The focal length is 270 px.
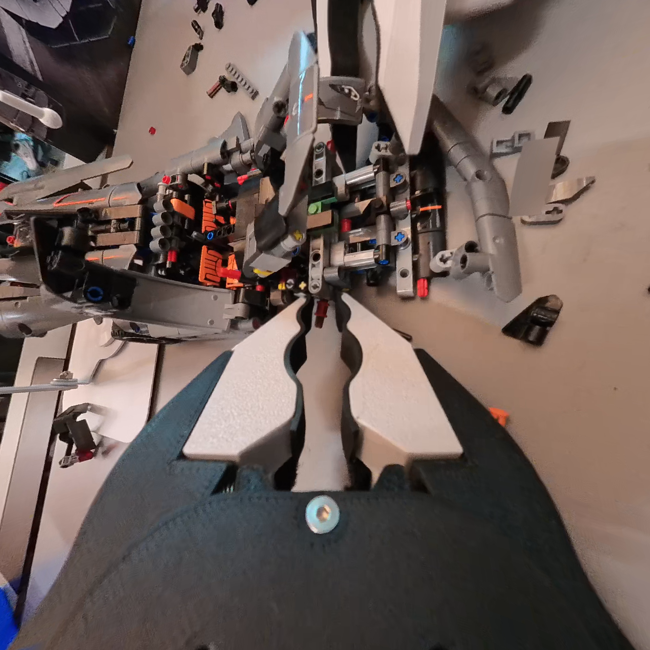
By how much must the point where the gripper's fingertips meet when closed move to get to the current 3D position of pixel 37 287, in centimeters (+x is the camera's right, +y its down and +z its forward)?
(-17.4, -0.7, 1.4)

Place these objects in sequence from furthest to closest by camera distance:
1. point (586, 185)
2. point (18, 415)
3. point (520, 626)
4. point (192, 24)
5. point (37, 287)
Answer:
point (18, 415) > point (192, 24) > point (37, 287) > point (586, 185) > point (520, 626)

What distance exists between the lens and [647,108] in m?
0.109

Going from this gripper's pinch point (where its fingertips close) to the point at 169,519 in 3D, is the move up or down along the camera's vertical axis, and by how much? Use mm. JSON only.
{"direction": "down", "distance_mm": 50}

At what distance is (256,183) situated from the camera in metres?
0.152

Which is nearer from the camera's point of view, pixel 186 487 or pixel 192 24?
pixel 186 487

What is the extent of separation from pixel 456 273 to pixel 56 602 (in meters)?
0.136

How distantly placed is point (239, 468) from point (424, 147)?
15.6cm

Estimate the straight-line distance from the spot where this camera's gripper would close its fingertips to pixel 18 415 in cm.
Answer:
49.7

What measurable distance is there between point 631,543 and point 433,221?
140mm

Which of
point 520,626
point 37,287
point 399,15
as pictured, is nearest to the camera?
point 520,626

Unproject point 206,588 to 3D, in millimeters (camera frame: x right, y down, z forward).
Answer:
(-18, 40, 41)

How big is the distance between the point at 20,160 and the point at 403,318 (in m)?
4.447

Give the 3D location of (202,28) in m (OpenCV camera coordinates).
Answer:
(-0.134, -0.324, 0.299)

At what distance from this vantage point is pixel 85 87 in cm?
33.9

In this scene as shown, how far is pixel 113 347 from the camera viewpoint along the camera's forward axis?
266 mm

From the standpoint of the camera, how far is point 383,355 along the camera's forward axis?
92 millimetres

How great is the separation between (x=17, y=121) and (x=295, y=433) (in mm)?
511

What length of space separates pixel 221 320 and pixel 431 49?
13.9 cm

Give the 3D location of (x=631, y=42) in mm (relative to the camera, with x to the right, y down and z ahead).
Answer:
(129, -119, 115)

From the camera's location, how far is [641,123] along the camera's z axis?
10.9 centimetres

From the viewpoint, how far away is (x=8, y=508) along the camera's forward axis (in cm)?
34.1

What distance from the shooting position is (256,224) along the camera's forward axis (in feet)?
0.397

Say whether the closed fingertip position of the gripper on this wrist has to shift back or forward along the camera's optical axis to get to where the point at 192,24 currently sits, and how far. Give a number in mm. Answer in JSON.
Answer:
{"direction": "forward", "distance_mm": 140}

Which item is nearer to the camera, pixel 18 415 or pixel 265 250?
pixel 265 250

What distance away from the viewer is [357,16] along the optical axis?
13.4 centimetres

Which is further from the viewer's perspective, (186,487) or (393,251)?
(393,251)
